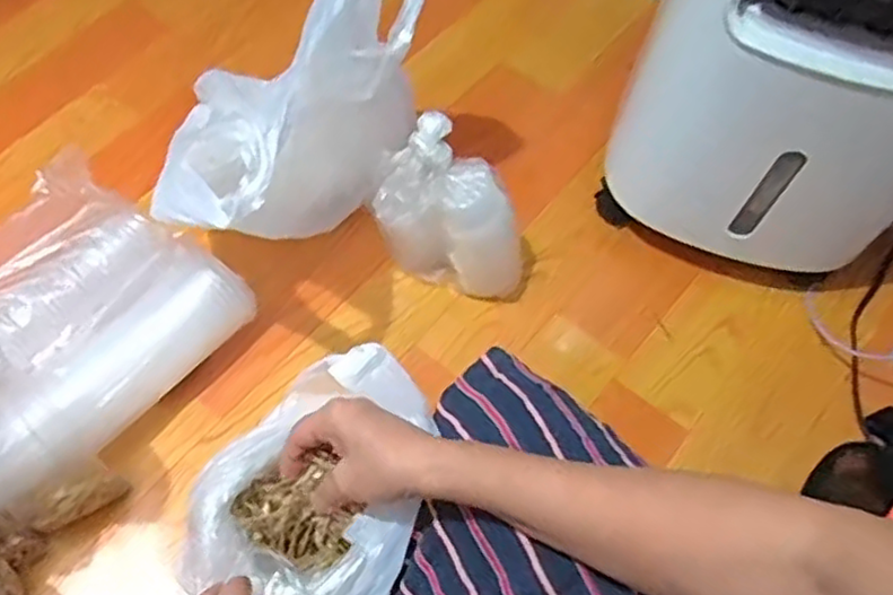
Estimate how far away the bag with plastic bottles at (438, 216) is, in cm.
67.0
